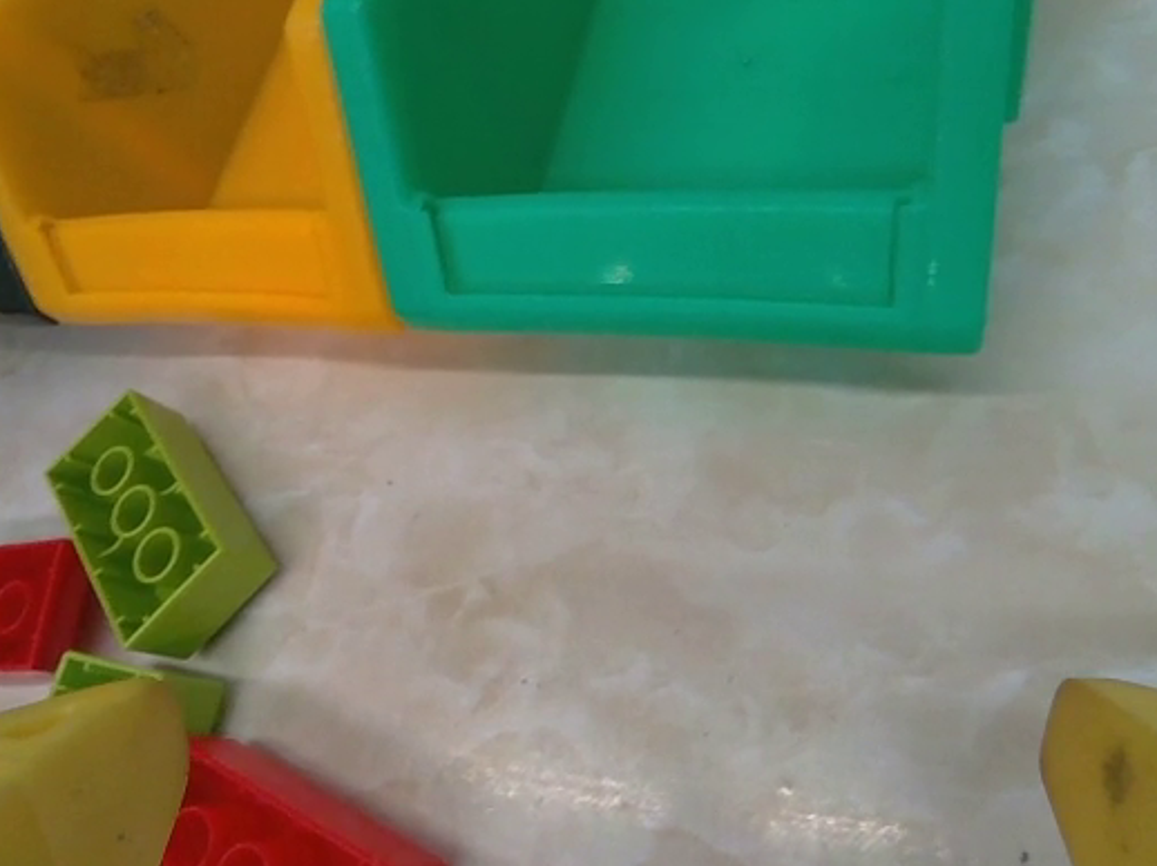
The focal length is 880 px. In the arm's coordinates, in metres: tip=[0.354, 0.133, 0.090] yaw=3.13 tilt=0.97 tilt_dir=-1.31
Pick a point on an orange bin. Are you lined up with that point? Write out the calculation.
Orange bin: at (135, 83)
Going straight down, the gripper lands at: (775, 771)
Offset right in the image ≈ -0.160 m
Offset up in the image ≈ 0.187 m
Image right, in the arm's axes = (cos(yaw), sin(yaw)) = (cos(3.13), sin(3.13)) = (-1.000, 0.012)
Image up, in the arm's axes = (-sin(yaw), cos(yaw)) = (-0.012, -1.000)
Move = offset right × image right + offset up × image up = -0.160 × (-1.000, 0.012) + 0.187 × (-0.012, -1.000) = (0.158, -0.189) m
Target = tip + move = (0.354, 0.133) + (0.158, -0.189) = (0.512, -0.056) m
Length of the move = √(0.158² + (-0.189)²) = 0.246 m
Lined up (within 0.02 m)? 0.246 ≥ 0.02, so no
